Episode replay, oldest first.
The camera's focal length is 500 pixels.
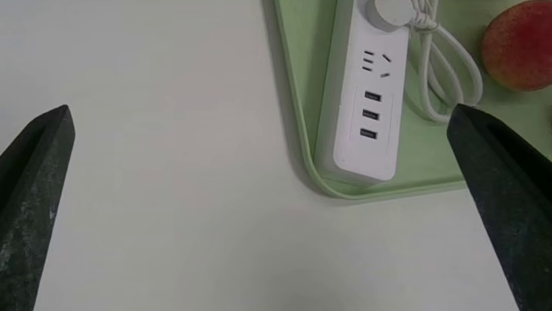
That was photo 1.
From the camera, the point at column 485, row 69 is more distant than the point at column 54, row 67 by 13.3 cm.
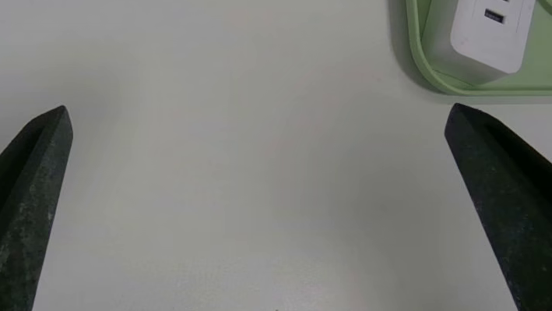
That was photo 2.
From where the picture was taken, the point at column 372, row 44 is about 31.4 cm away.
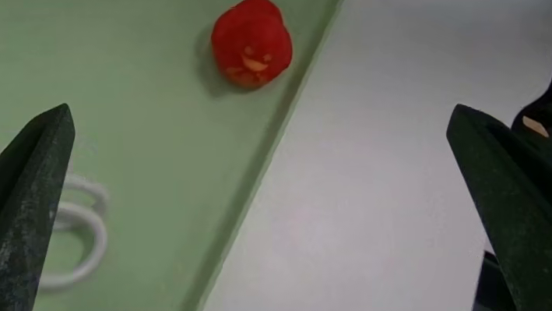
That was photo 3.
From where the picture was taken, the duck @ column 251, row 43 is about 26.2 cm away.
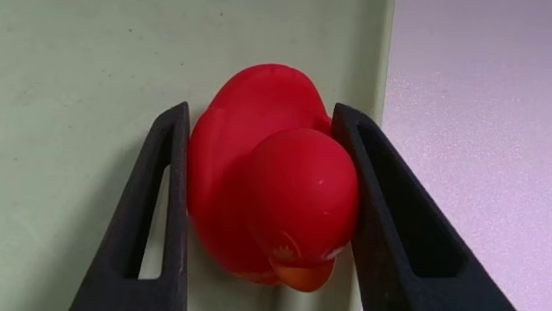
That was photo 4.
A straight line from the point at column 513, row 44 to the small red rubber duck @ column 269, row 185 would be 13.2 cm long.
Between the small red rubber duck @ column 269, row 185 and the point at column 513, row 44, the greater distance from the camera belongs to the point at column 513, row 44.
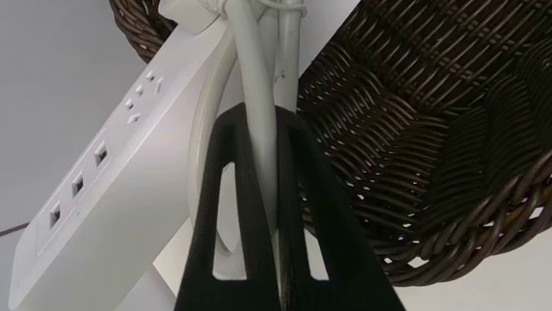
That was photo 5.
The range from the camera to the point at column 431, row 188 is 20.7 cm.
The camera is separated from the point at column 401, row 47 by 26.2 cm.
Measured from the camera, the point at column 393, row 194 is 21.2 cm away.
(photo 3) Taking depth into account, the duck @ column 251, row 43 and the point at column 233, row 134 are 5.0 cm apart.
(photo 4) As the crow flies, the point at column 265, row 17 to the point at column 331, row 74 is 2.7 cm.
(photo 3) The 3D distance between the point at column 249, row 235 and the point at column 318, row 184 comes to 5.1 cm.
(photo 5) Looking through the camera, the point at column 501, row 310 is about 27.8 cm away.
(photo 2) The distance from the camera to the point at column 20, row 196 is 8.6 cm.
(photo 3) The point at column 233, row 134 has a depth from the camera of 27.4 cm.
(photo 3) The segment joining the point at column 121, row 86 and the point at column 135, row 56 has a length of 2.0 cm.
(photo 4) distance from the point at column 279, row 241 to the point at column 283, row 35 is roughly 8.0 cm
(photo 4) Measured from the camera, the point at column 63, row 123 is 12.6 cm away.
